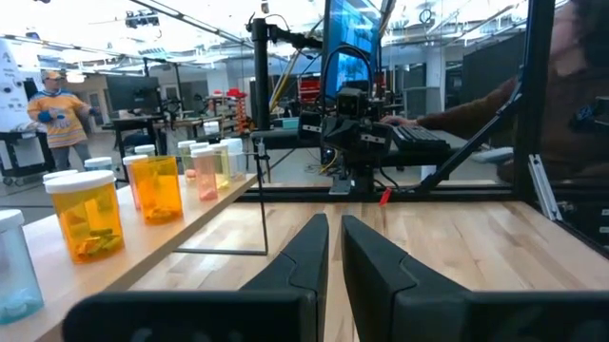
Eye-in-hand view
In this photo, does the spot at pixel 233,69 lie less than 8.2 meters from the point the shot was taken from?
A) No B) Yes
B
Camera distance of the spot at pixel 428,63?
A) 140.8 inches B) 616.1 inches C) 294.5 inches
A
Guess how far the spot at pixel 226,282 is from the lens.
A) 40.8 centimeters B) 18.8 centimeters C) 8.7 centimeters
A
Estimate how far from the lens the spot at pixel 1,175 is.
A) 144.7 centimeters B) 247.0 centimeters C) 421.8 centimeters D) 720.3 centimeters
C
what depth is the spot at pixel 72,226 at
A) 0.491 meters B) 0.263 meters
B
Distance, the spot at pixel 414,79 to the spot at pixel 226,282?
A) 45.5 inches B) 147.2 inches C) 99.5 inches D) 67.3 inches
B
